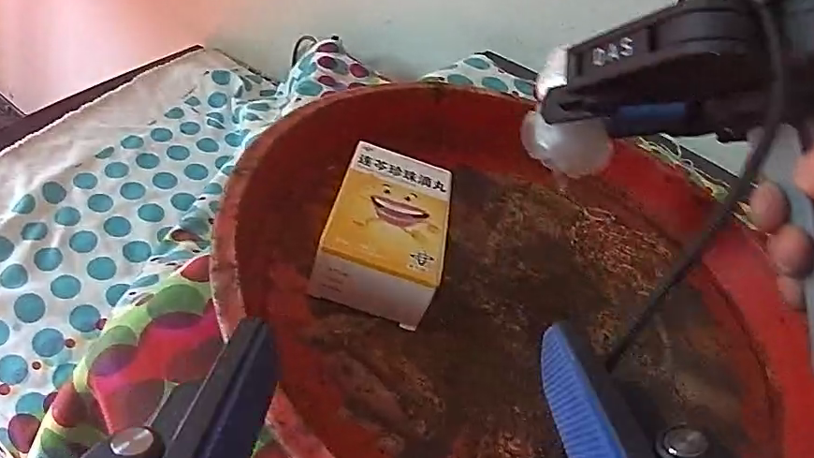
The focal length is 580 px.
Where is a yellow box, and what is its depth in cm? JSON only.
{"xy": [384, 230], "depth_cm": 24.8}
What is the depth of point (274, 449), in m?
0.178
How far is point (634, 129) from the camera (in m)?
0.279
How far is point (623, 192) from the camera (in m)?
0.389
